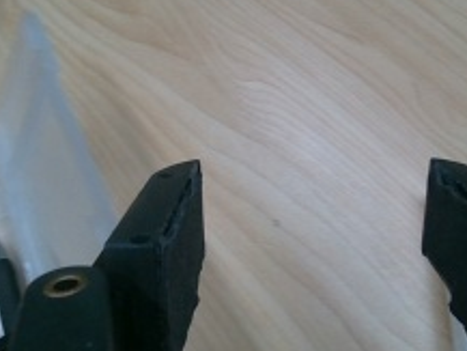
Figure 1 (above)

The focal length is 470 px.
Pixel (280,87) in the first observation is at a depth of 27 cm.
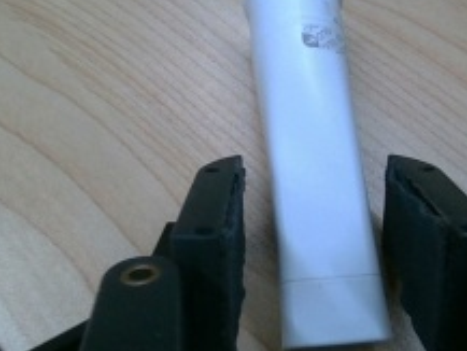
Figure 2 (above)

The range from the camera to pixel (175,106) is 13 cm.
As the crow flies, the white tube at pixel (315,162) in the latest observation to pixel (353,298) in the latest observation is 3 cm.
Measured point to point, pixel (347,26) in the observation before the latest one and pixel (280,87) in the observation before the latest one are 7 cm apart.
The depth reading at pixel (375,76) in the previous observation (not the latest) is 27 cm.
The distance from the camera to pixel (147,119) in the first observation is 27 cm.
